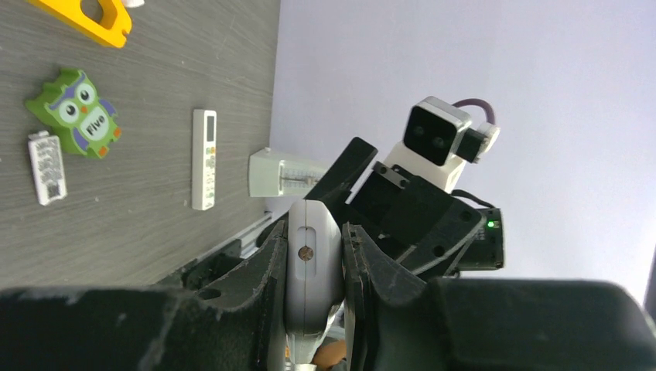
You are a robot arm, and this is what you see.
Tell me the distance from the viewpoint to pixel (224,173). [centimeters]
Depth: 60.2 cm.
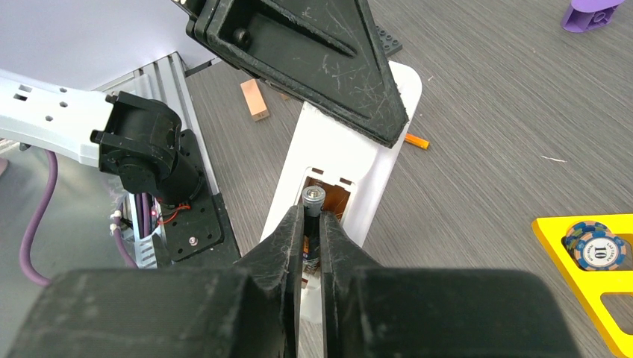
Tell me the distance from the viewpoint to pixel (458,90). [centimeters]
Depth: 43.8 cm.
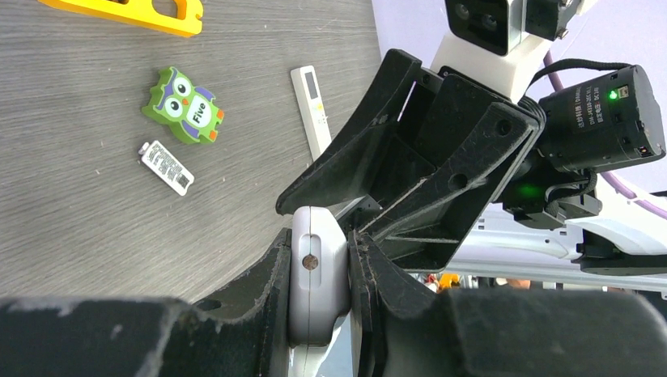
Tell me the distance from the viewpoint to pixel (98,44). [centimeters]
Depth: 27.9 cm.
